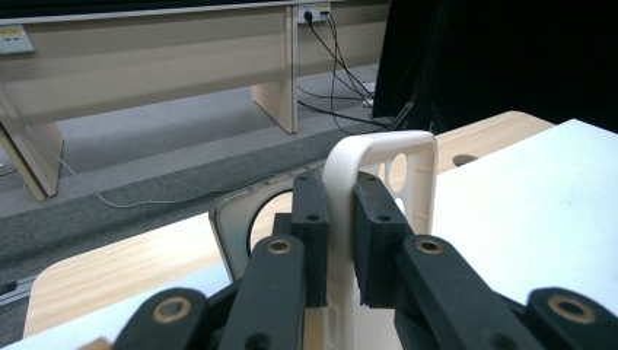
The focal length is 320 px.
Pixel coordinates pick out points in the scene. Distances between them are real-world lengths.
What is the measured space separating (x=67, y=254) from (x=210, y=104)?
1.29m

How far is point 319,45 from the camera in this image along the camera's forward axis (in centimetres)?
159.3

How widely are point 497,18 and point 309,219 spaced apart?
1371mm

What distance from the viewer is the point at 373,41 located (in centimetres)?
170.6

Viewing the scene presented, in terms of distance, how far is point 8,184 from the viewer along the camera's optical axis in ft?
4.70

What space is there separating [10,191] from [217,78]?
1.05 metres

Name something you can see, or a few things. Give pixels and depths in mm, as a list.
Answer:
- small label (16, 38): 1060 mm

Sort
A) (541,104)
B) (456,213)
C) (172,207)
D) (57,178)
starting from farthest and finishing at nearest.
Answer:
(57,178) > (172,207) > (541,104) > (456,213)

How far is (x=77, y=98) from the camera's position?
1.25 metres

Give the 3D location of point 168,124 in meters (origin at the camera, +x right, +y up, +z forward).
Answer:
(-0.852, 0.308, 1.915)

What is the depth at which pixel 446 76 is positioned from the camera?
1.39 m

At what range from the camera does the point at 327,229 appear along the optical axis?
0.08 metres

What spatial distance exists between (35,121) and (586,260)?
5.438ft

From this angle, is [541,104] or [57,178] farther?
[57,178]

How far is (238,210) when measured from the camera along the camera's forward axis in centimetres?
15.1

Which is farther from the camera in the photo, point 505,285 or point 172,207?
point 172,207

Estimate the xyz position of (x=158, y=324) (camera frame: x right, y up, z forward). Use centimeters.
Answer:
(-2.5, -2.5, 5.2)

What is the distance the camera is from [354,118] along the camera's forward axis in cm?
193.9
